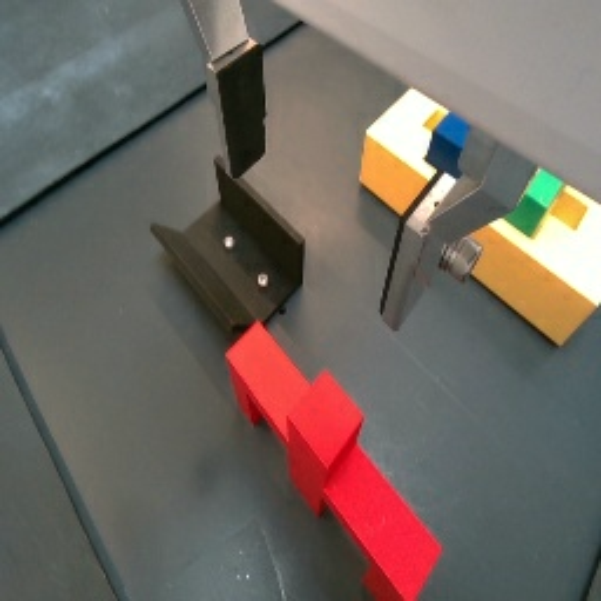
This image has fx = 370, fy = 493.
The z-distance from the camera to the point at (55, 358) is 32.4 centimeters.
The z-distance from the camera to the point at (52, 224) is 39.2 centimeters.
The z-distance from the camera to the point at (461, 306) is 34.7 centimeters.
